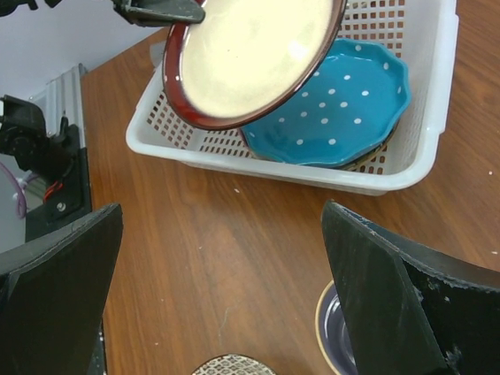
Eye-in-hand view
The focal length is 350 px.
Pushing the red-rimmed plate at (174, 42) from its left side in the image, would it travel toward the edge or the middle of the photo?
(1) the edge
(2) the middle
=> 2
If someone accidentally deleted half the image and the part of the red-rimmed plate at (174, 42) survived, which half went, left or right?
(1) right
(2) left
=> 1
